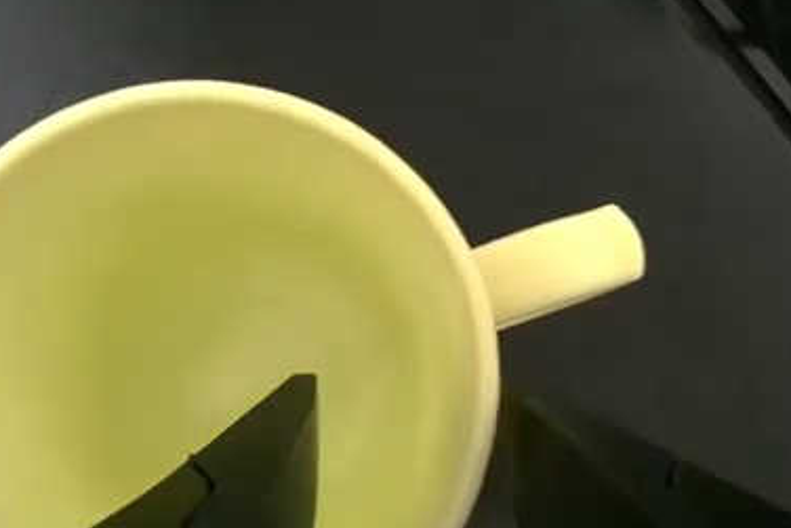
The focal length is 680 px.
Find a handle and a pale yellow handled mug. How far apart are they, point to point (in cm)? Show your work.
Handle: pixel (562, 261), depth: about 11.7 cm
Pale yellow handled mug: pixel (192, 249), depth: about 13.6 cm
Gap across the image: about 6.8 cm
Depth gap = 13.6 - 11.7 = 1.9 cm
Straight-line distance = sqrt(gap across the image^2 + depth gap^2) = sqrt(6.8^2 + 1.9^2) = 7.1 cm
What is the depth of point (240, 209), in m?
0.13
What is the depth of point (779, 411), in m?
0.18
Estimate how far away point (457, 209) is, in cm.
19.1
